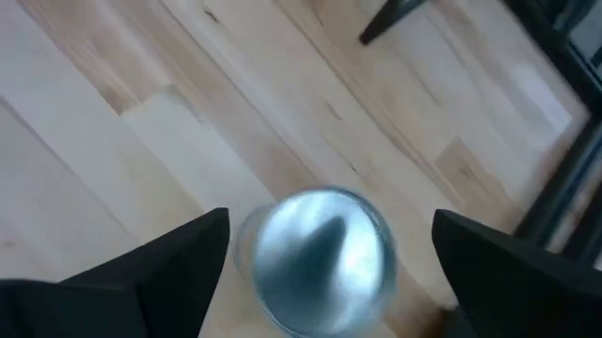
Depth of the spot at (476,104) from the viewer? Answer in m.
0.312m
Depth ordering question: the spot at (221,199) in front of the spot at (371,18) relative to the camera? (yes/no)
yes
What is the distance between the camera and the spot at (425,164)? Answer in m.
0.279m
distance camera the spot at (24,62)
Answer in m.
0.193m
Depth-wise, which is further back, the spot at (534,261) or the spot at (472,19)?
the spot at (472,19)
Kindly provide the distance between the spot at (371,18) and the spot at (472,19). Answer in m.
0.129m
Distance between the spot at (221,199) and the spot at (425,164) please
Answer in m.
0.182m
